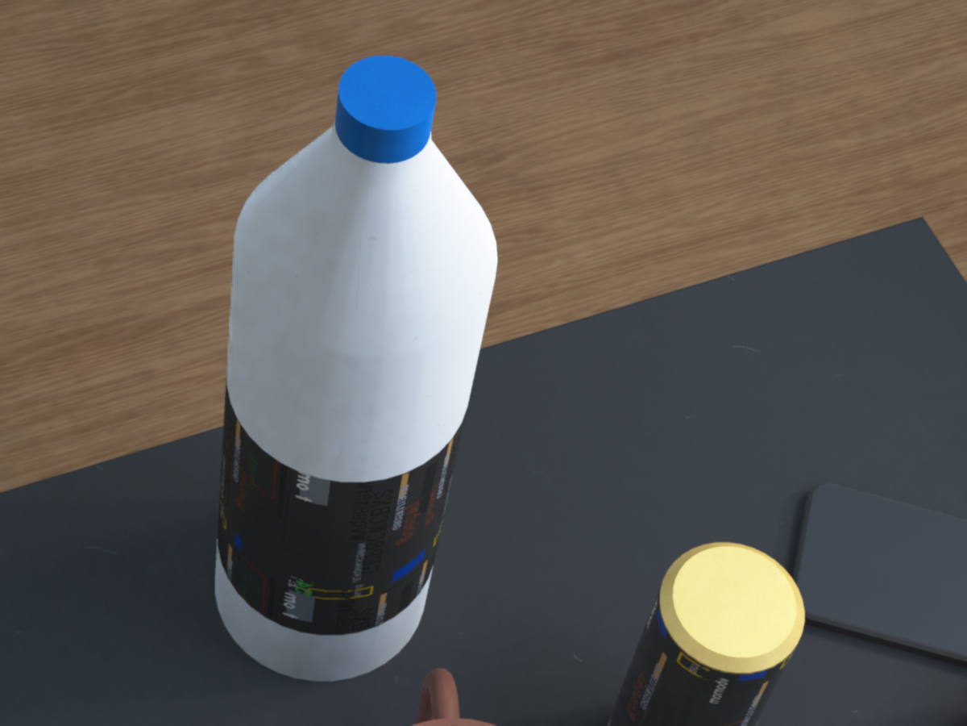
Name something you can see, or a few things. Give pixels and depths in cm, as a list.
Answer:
- bottle [347, 381]: 74.2 cm

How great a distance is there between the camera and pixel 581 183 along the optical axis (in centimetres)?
226.4

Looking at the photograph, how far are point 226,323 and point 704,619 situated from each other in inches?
53.32

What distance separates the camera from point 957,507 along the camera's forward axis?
3.302 feet

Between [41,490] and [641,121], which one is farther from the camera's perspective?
[641,121]

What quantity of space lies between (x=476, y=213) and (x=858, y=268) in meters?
0.375

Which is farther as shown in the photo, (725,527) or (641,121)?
(641,121)

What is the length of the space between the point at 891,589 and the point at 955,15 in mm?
1606

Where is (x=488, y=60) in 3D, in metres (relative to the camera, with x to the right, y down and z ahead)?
(0.005, -0.312, 2.342)

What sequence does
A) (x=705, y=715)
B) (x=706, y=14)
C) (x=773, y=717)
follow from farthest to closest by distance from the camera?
1. (x=706, y=14)
2. (x=773, y=717)
3. (x=705, y=715)

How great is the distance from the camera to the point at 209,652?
0.921 m

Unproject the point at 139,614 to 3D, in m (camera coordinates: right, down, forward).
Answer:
(-0.141, 0.103, 0.927)

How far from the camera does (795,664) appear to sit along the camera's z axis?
3.122 feet

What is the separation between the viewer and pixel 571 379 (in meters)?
1.020

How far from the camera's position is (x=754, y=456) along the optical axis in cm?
100.9

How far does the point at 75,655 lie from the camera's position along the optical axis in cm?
91.3

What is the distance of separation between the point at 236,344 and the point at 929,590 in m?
0.355

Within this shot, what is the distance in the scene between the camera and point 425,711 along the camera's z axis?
0.870 meters
